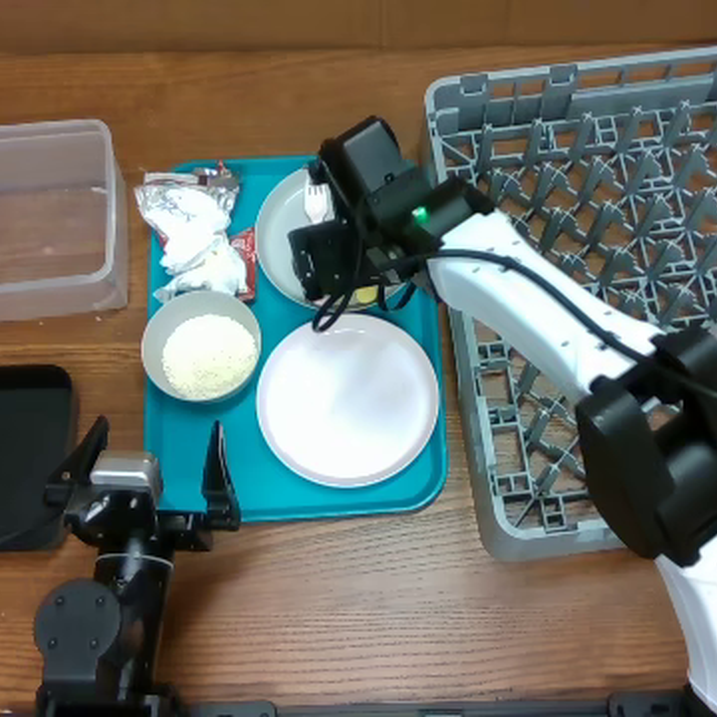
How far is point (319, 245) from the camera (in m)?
0.803
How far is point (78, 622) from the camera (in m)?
0.590
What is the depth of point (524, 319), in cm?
57.7
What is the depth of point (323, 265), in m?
0.805
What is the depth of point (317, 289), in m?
0.831
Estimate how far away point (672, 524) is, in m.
0.536
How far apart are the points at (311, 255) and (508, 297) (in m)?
0.283
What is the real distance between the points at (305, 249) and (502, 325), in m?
0.267
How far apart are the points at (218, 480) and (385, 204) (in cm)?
24.9
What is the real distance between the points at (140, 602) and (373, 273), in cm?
32.7
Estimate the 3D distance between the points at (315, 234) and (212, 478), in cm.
23.6
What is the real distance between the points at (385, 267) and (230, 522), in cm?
24.2
